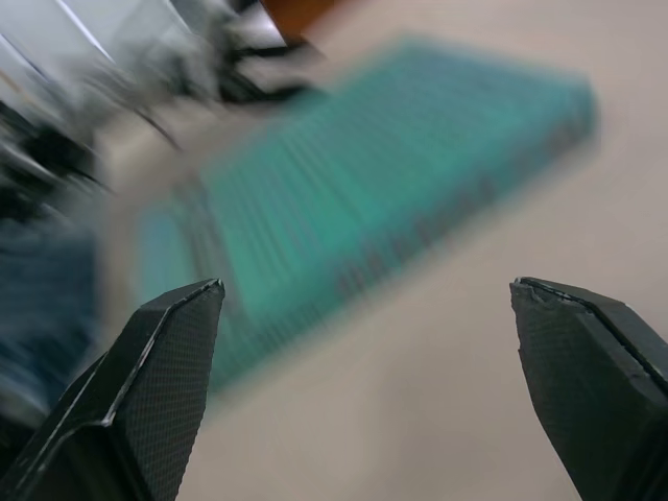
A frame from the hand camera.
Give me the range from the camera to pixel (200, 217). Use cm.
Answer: 24.4
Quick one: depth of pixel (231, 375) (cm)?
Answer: 18.1
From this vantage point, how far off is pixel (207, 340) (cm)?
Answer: 9.0
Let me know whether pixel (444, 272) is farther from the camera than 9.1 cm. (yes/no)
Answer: yes
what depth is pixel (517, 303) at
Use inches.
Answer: 3.9
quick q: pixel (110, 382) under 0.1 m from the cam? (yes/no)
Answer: yes
